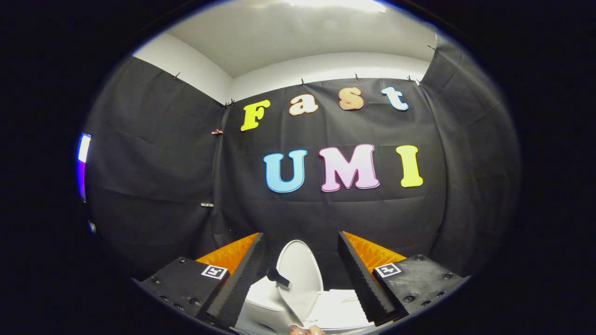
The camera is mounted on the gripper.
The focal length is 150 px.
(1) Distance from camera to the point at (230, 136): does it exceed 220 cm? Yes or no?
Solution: No.
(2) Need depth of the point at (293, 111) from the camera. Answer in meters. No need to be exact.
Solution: I'd say 1.14 m.
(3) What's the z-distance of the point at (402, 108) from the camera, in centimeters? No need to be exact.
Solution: Approximately 93 cm.
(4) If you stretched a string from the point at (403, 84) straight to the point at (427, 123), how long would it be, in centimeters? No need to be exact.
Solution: Roughly 57 cm.
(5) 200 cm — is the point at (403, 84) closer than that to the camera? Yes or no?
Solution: Yes.
